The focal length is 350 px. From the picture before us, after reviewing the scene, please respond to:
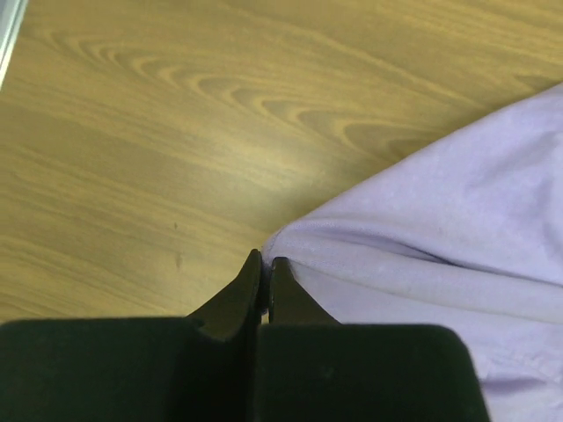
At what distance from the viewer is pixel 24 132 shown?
0.848 feet

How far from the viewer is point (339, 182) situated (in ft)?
0.829

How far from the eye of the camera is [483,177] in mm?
228

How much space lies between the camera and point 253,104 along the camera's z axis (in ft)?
0.828

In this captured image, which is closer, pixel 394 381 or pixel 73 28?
pixel 394 381

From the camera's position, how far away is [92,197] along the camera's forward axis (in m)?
0.259

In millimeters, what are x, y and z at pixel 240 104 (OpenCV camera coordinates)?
(-32, -82, 253)

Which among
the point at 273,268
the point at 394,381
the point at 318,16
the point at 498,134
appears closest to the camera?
the point at 394,381

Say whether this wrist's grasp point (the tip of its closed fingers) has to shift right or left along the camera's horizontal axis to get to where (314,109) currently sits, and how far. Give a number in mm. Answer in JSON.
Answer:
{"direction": "right", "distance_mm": 28}

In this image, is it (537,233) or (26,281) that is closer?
(537,233)

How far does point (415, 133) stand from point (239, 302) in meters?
0.210

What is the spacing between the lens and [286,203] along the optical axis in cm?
25.4

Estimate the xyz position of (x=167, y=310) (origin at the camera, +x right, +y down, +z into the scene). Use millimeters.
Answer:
(-88, 72, 260)

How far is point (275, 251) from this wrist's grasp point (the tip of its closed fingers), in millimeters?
18

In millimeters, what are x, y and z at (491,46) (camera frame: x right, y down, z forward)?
(150, -123, 246)

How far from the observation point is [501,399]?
0.809 feet

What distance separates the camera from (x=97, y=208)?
0.850ft

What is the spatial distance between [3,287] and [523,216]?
38.5 cm

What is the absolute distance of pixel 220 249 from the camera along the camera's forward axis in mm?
257

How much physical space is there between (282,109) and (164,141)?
9.1 centimetres

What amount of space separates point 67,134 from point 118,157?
0.043 m

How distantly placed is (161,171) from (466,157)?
21.5 centimetres

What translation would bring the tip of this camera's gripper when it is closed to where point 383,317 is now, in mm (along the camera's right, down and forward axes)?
(73, 53, 84)

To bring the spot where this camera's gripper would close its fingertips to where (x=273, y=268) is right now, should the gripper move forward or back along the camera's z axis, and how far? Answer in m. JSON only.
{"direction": "back", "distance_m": 0.030}

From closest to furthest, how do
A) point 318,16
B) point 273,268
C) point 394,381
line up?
point 394,381 < point 273,268 < point 318,16

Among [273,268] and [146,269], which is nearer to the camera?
[273,268]

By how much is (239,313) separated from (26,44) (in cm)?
29.5
